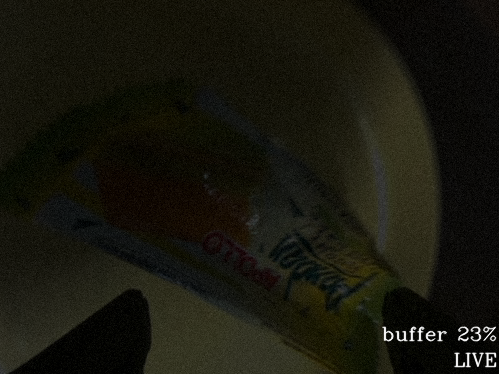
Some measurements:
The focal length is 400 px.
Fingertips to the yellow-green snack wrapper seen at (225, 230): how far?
approximately 3.0 centimeters
